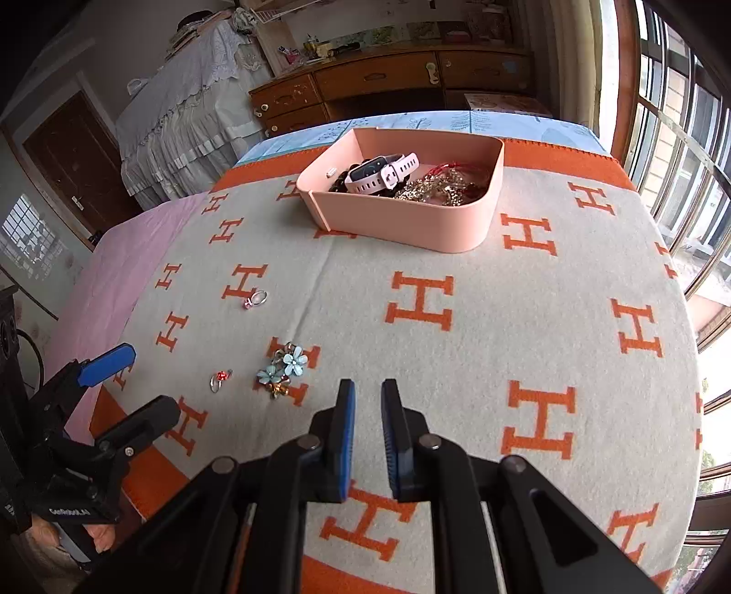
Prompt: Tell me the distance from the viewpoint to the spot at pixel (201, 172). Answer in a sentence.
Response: Relative to the camera, the spot at pixel (201, 172) sits at a depth of 124.8 cm.

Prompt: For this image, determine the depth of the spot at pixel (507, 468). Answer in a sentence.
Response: The spot at pixel (507, 468) lies at roughly 6.3 cm from the camera.

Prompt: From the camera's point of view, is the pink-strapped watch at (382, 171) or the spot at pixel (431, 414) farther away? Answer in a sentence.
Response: In terms of distance to the camera, between the spot at pixel (431, 414) and the pink-strapped watch at (382, 171) the larger belongs to the pink-strapped watch at (382, 171).

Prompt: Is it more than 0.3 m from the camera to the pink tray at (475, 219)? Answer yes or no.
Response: No.

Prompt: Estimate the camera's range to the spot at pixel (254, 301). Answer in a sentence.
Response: The distance from the camera to the spot at pixel (254, 301) is 23.6 cm.

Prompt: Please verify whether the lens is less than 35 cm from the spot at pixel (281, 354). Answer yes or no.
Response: Yes.

